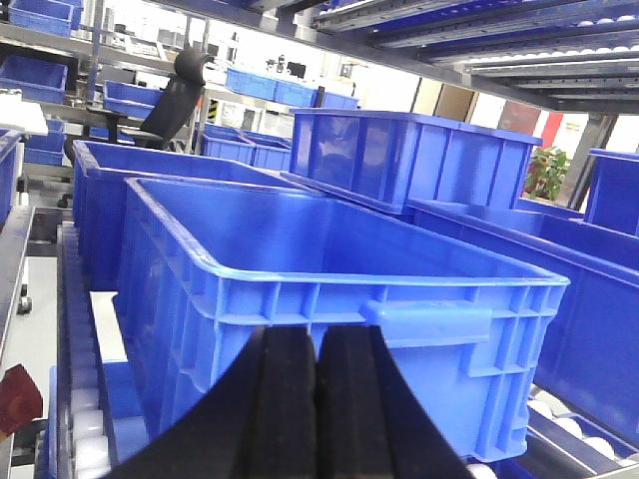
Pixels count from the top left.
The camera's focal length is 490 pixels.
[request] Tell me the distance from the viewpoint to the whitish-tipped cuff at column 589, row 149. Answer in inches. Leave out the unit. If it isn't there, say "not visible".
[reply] not visible
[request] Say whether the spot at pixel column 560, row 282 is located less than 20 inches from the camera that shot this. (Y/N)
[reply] Y.
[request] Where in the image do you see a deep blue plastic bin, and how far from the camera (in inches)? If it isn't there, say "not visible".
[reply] column 339, row 300, 12.2 inches
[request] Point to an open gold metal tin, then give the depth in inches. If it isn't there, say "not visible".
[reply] not visible
